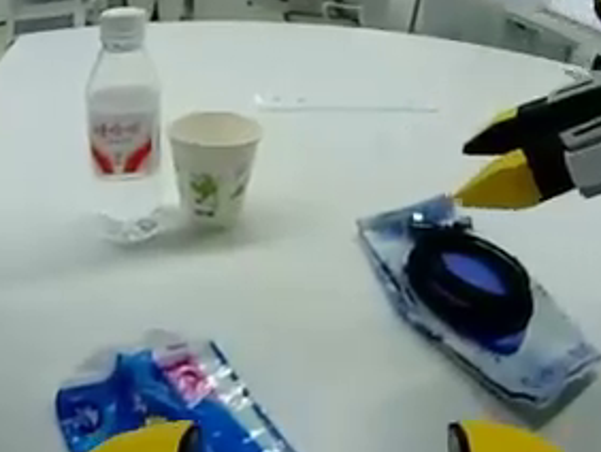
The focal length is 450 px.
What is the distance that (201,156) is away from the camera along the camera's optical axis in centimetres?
32.7

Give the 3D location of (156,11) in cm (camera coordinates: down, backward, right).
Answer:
(-137.6, -258.2, -94.1)

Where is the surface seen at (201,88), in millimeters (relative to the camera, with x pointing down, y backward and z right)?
(-204, -641, -149)

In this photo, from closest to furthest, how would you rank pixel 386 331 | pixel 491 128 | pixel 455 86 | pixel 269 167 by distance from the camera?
pixel 491 128 < pixel 386 331 < pixel 269 167 < pixel 455 86

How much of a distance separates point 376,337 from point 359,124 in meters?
0.366

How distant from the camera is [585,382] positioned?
277 mm

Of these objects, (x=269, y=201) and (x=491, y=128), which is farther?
(x=269, y=201)

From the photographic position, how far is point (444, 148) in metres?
0.575

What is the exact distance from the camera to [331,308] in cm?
31.8

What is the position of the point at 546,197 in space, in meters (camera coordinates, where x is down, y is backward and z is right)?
(-0.015, -0.212, 0.129)

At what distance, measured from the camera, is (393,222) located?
383 mm

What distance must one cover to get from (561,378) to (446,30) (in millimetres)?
1989

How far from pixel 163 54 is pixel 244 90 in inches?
9.53

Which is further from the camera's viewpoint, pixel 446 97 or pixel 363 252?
pixel 446 97

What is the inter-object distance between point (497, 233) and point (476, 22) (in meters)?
1.798

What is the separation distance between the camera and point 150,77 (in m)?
0.290

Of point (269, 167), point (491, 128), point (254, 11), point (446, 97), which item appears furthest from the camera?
point (254, 11)

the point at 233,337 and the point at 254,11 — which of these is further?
the point at 254,11

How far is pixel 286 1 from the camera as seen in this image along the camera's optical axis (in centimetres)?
371.0

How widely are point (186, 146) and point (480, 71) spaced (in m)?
0.911

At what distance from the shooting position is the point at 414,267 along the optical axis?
0.342 m

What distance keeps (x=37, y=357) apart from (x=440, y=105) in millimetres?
687

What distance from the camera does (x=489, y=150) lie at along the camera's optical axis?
28.3 cm
